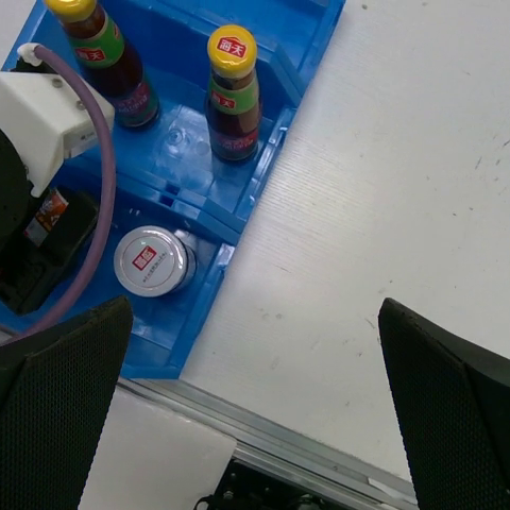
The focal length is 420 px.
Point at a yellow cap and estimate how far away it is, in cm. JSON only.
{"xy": [232, 47], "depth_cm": 27.6}
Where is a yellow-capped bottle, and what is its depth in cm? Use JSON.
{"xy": [234, 105], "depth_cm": 32.4}
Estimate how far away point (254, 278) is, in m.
0.461
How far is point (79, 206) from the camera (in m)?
0.285
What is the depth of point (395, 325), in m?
0.130
